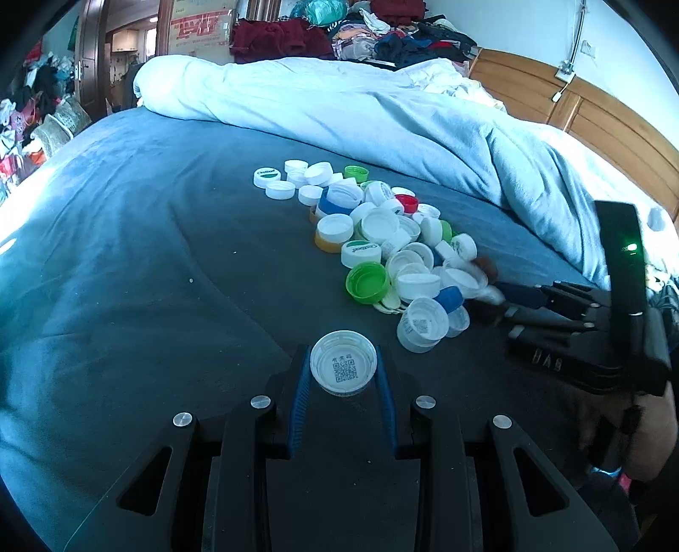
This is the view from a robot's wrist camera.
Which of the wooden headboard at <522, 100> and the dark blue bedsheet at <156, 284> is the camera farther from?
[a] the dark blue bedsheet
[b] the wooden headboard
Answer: b
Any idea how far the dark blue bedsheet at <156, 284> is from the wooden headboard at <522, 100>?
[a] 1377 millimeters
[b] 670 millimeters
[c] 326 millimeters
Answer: a
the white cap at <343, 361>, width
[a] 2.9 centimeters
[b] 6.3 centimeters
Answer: a
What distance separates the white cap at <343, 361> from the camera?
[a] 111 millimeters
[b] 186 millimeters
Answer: a
